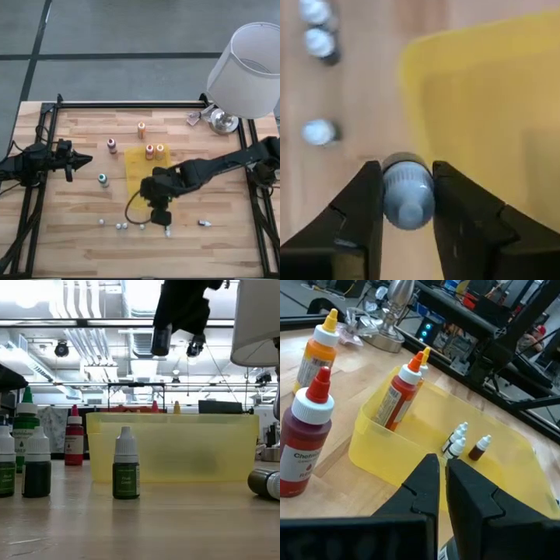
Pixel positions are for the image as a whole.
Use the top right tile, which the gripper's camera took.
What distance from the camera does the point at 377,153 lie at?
0.260 m

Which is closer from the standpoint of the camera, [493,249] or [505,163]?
[493,249]

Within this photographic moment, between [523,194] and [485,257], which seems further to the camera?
[523,194]

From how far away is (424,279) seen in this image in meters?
0.255

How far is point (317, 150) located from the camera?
10.30 inches

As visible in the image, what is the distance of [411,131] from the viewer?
0.260m

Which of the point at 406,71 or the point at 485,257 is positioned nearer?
the point at 485,257

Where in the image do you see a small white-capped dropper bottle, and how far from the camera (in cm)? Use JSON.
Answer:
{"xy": [407, 194], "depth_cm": 9.2}

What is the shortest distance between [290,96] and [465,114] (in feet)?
0.455

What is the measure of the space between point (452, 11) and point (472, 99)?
0.231ft

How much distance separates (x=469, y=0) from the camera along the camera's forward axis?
26.3cm

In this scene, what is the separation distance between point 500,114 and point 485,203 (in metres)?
0.186

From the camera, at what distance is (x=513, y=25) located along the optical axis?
0.261 meters

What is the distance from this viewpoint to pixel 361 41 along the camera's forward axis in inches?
10.40

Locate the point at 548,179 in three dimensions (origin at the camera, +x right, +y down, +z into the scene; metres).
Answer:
(0.090, 0.027, 0.255)

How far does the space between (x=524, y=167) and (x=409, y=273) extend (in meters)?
0.112

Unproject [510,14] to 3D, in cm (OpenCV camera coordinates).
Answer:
(6.8, -9.5, 26.1)

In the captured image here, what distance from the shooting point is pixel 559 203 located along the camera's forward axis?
0.254 metres
